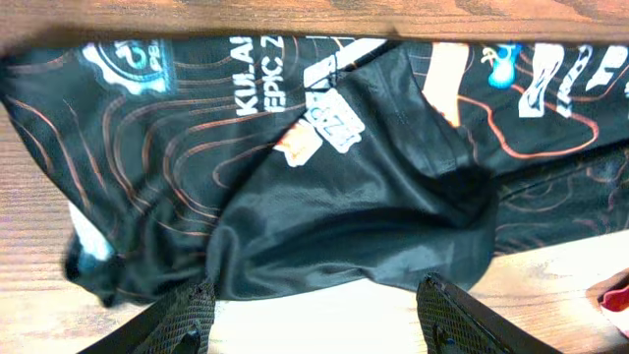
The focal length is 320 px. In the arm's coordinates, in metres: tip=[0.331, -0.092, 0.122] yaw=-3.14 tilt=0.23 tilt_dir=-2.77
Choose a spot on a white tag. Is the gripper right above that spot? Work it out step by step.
White tag: at (330, 116)
Spot straight below the gripper: (275, 162)
Error right in the picture ≈ 0.036 m
Error up in the picture ≈ 0.029 m
Picture right, in the arm's axes = (cos(yaw), sin(yaw)) = (cos(-3.14), sin(-3.14)) = (-1.000, -0.002)
Picture up, in the arm's axes = (-sin(yaw), cos(yaw)) = (0.002, -1.000)
Move = error right · picture right + error up · picture up = 0.036 · (-1.000, -0.002) + 0.029 · (0.002, -1.000) = (-0.036, -0.029) m
Goal = tip + move = (0.331, -0.092) + (-0.036, -0.029) = (0.295, -0.121) m
Distance to move = √((-0.036)² + (-0.029)²) = 0.046 m
Lined up (within 0.02 m)? 0.046 ≥ 0.02, so no
